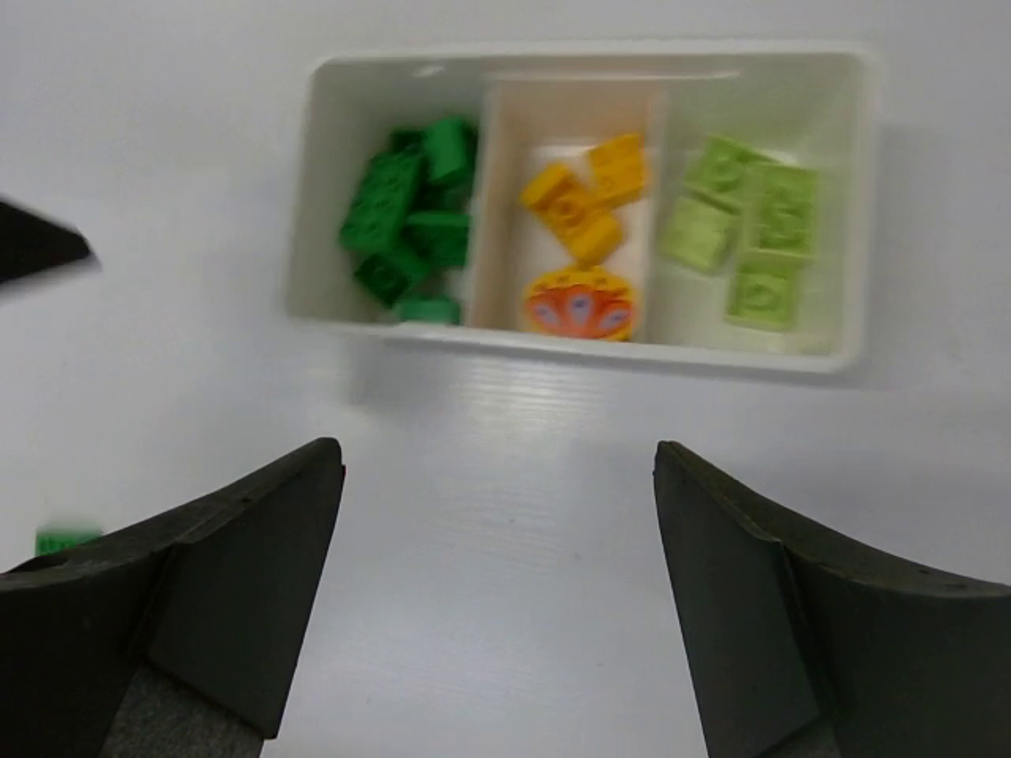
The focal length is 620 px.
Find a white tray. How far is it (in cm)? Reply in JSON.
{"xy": [798, 101], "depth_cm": 29.8}
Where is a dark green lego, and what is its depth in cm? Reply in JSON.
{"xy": [436, 232], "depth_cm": 35.5}
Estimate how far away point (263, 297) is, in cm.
41.5
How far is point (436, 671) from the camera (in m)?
0.374
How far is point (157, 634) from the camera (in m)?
0.075
